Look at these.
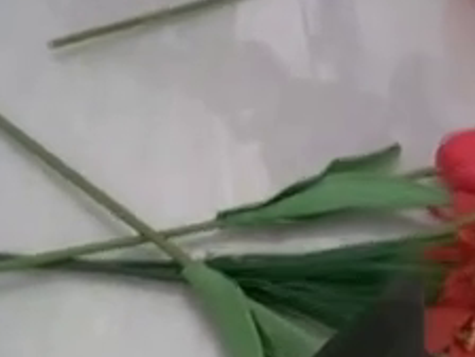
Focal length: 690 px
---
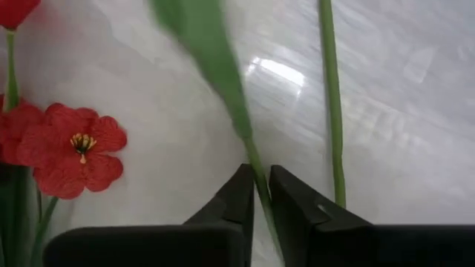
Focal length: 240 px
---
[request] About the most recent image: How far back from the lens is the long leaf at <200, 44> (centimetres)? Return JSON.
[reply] {"result_cm": 10.3}
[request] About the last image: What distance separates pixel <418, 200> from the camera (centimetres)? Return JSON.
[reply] {"result_cm": 11.0}
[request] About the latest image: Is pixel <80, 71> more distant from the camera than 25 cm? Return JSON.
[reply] {"result": false}
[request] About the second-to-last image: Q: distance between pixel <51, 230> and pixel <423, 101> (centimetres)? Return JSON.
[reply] {"result_cm": 20.0}
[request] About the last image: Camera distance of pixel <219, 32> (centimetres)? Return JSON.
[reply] {"result_cm": 10.3}
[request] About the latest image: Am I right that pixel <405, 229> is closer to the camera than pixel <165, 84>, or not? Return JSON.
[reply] {"result": true}
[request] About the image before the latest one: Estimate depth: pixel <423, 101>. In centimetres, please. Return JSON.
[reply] {"result_cm": 37.8}
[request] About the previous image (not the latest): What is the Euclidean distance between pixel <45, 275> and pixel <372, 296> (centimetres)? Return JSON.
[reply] {"result_cm": 13.7}
